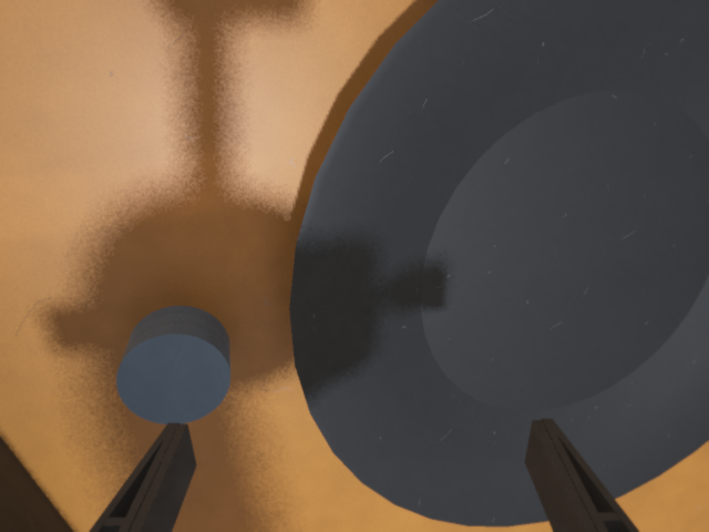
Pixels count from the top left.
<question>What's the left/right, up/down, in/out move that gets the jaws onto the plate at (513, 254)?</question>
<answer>Right by 6.3 cm / up by 1.7 cm / forward by 8.4 cm.</answer>
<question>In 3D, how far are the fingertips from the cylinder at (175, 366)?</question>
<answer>~7.0 cm.</answer>
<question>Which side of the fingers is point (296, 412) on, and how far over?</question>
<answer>Left by 2.6 cm.</answer>
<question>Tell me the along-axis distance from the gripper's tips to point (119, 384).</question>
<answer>~3.0 cm.</answer>
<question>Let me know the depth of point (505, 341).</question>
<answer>~20.9 cm.</answer>
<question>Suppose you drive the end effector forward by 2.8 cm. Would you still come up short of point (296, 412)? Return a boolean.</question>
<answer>True</answer>
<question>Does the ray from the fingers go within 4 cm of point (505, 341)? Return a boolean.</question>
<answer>False</answer>
